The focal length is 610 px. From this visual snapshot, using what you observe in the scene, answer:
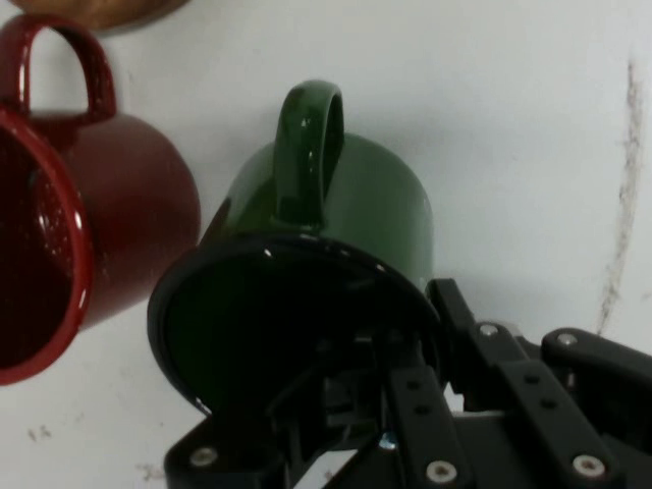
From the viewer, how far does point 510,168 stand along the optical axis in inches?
9.28

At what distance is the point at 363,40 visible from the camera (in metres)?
0.235

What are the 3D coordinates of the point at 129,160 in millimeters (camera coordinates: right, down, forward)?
(-74, -31, 232)

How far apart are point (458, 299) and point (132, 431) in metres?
0.210

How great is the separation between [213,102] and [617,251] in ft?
0.544

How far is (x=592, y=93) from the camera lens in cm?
22.3

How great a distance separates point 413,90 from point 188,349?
0.127 meters

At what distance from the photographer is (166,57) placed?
0.808ft

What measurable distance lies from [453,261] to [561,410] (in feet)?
0.472

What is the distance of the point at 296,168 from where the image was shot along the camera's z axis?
0.151m

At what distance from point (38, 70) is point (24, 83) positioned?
2.61 inches

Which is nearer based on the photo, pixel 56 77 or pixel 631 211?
pixel 631 211

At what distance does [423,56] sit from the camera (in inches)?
9.19

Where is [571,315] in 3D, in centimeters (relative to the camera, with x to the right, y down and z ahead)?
(9.6, 2.8, 24.3)

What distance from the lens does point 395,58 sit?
0.771 feet

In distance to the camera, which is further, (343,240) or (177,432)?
(177,432)

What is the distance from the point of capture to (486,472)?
101 mm

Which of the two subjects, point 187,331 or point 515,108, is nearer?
point 187,331

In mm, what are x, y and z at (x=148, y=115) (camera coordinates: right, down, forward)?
(-73, -53, 255)

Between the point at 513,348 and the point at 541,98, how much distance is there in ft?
0.403

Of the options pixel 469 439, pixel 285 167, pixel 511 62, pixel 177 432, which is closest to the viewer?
pixel 469 439

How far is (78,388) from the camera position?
31.5cm

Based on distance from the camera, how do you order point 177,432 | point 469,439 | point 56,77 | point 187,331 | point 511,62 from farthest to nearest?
1. point 177,432
2. point 56,77
3. point 511,62
4. point 187,331
5. point 469,439
